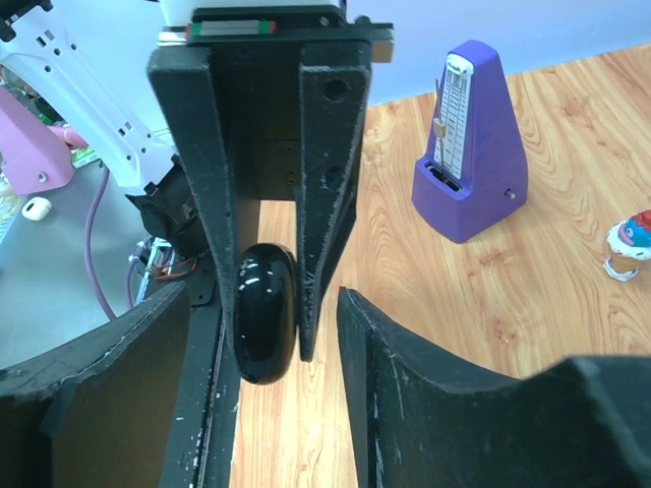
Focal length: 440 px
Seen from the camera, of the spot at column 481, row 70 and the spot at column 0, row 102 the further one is the spot at column 0, row 102.
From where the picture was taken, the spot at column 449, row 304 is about forty-seven centimetres away.
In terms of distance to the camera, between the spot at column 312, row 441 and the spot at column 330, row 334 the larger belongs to the spot at column 330, row 334.
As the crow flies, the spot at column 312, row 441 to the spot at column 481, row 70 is thirty-seven centimetres.
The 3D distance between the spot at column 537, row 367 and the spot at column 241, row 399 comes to twenty-nine centimetres.
